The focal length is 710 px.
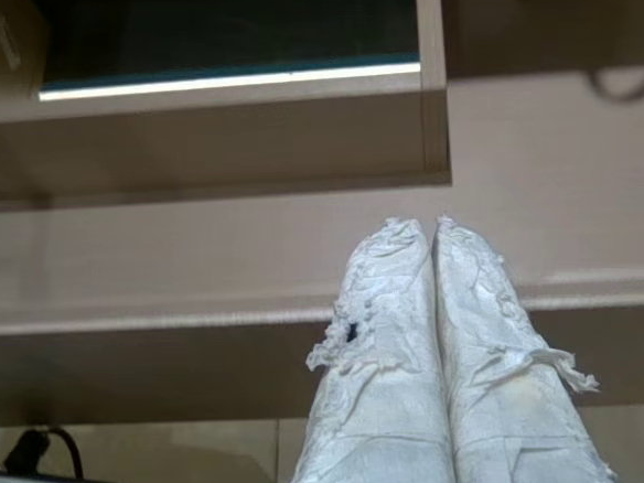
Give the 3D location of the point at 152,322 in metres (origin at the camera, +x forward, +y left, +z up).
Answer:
(0.387, 0.090, -0.044)

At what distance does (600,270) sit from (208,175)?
338mm

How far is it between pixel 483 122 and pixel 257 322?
1.136 ft

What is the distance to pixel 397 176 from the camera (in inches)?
24.49

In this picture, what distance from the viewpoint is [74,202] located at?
65.9 centimetres

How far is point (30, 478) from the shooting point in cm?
57.0

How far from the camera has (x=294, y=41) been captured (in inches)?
29.15

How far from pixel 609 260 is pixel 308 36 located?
0.375m

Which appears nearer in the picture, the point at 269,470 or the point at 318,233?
the point at 318,233

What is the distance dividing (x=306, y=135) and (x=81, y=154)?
7.41 inches

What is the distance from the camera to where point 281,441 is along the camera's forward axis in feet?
2.577

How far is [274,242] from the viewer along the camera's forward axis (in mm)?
615

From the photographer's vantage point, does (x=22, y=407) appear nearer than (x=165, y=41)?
Yes

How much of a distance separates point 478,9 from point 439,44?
0.185 metres

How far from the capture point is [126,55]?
2.507 feet

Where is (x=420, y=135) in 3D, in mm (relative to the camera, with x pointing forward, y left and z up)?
(565, -79, 83)

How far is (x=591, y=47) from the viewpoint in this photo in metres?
0.652

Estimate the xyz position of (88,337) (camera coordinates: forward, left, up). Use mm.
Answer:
(400, 128, -54)

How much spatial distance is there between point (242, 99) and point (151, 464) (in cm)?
45.6

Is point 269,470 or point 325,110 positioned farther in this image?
point 269,470

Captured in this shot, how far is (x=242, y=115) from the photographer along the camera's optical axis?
0.551 meters
